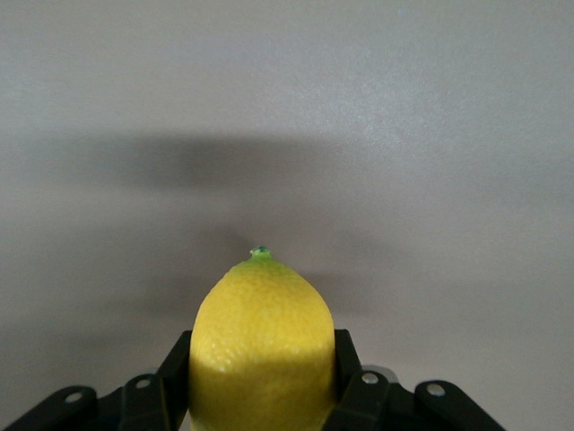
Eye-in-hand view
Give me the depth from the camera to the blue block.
There isn't a blue block in this view.
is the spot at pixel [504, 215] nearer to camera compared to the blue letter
The camera can't see the blue letter from here.
